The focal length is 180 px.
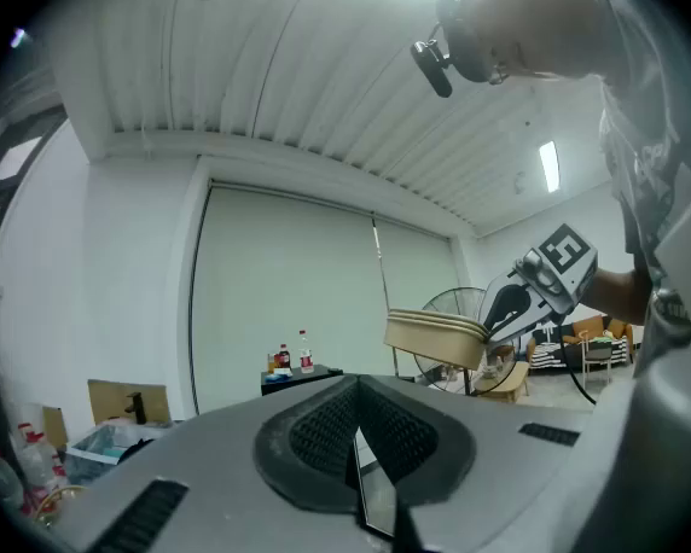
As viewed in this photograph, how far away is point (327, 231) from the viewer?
181.3 cm

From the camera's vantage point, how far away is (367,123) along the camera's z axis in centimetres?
140.1

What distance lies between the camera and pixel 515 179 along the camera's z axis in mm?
1839

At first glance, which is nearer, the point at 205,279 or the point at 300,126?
the point at 205,279

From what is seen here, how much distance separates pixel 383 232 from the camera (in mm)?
2184

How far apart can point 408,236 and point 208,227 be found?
228.8 cm

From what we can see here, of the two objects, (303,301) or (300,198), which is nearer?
(303,301)

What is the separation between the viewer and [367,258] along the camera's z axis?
1934 mm

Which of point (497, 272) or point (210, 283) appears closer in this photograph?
point (210, 283)

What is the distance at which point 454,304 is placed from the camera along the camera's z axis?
1.155m

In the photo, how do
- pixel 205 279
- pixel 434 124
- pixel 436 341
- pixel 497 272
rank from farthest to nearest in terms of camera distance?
pixel 497 272 → pixel 434 124 → pixel 205 279 → pixel 436 341

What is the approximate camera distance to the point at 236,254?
4.425 feet

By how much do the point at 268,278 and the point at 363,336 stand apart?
96.5cm

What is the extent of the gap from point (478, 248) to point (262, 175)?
3865 mm

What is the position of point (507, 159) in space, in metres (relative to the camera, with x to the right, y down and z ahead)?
(1.991, -1.507, 1.567)

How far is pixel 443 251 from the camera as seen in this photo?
276.2cm

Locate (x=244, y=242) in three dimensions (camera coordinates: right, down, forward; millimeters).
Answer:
(-830, -287, 1408)

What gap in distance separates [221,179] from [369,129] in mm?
1426

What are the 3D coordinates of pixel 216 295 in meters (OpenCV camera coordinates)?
(-0.943, 0.128, 1.196)

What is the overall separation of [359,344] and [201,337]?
4.130 feet

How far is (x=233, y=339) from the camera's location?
1.157 m

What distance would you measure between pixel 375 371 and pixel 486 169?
2771mm

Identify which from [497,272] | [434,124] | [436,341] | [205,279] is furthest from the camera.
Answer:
[497,272]
